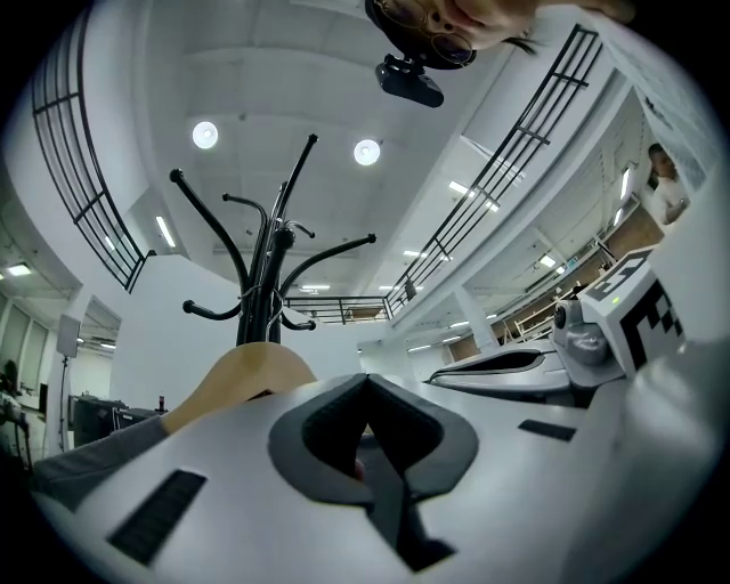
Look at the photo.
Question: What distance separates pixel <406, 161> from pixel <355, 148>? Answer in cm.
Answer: 145.5cm

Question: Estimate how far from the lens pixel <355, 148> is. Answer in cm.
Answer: 317.6cm

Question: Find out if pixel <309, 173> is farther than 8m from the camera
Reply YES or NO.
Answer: NO

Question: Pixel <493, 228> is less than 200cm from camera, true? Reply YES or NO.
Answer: NO

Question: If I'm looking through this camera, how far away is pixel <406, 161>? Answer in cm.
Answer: 379.5cm

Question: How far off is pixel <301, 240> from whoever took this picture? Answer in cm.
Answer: 560.5cm

